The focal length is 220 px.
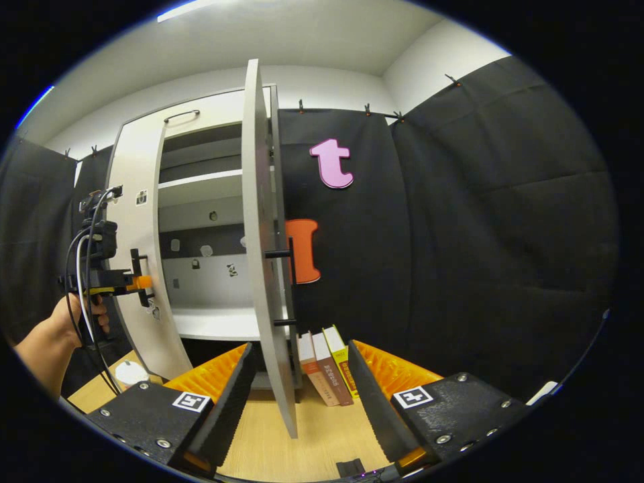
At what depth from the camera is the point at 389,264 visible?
96.0 centimetres

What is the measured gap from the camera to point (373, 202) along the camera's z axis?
0.970 meters

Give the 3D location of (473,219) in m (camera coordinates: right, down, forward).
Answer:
(0.573, -0.095, 0.660)

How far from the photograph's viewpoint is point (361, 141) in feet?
3.225

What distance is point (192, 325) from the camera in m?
0.537

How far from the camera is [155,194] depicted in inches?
13.24

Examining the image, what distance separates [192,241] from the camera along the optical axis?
72.9 cm

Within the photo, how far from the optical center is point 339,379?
511mm

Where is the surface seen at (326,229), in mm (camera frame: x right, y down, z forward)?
(20, -62, 948)

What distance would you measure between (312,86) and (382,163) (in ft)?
2.990

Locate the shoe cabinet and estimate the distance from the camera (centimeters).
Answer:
(202, 121), 44.0 centimeters

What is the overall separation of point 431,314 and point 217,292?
0.937 meters

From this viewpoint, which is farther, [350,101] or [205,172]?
[350,101]

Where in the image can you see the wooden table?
(296, 449)

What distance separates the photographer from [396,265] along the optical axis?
960 mm

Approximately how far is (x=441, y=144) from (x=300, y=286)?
0.957 meters

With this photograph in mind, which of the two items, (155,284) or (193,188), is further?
(193,188)

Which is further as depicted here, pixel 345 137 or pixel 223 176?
pixel 345 137

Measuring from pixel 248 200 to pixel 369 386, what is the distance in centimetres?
20.7
